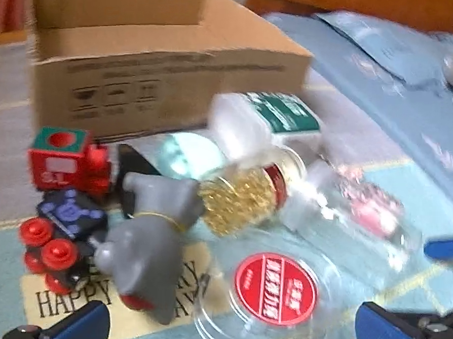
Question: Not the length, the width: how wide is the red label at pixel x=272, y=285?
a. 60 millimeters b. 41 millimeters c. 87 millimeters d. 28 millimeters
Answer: b

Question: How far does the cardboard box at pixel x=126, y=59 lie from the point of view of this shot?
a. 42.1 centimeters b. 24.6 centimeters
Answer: b

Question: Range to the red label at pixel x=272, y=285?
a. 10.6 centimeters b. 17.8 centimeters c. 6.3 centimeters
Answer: b

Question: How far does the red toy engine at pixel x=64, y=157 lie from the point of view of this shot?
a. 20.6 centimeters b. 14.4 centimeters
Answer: a

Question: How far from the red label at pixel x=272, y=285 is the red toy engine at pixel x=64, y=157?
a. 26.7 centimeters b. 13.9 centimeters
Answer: b

